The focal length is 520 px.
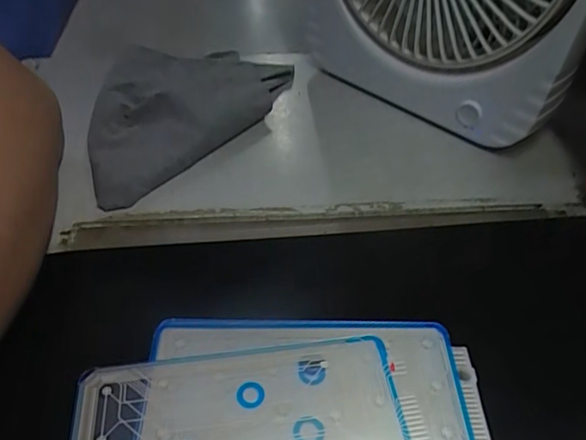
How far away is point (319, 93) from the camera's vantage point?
407 mm

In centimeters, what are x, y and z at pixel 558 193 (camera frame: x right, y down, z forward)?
(16.8, -1.7, 32.7)

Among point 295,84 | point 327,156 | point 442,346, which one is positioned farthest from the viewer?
point 295,84

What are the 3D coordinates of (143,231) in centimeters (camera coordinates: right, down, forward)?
(-8.4, 0.7, 29.0)

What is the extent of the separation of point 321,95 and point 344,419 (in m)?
0.285

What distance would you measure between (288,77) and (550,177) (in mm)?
206

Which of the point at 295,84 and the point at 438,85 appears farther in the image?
the point at 295,84

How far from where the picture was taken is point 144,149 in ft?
1.080

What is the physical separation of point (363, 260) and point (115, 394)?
0.161 metres

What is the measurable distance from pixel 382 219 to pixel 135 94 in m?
0.199

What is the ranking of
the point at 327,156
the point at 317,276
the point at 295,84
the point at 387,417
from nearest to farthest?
1. the point at 387,417
2. the point at 317,276
3. the point at 327,156
4. the point at 295,84

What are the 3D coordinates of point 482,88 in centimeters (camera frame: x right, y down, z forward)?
(12.5, -8.7, 34.1)

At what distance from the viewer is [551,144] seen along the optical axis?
0.361 meters

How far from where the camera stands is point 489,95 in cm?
33.8

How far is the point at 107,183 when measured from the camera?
31.3cm

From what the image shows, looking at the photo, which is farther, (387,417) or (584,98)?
(584,98)

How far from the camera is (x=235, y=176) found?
0.339m

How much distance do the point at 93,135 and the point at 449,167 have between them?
0.240 meters

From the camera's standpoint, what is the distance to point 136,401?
174 millimetres

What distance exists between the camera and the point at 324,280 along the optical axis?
0.300 m

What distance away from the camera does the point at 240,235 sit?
0.287 metres

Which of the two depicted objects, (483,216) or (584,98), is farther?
(584,98)

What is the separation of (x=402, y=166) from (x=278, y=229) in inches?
4.45
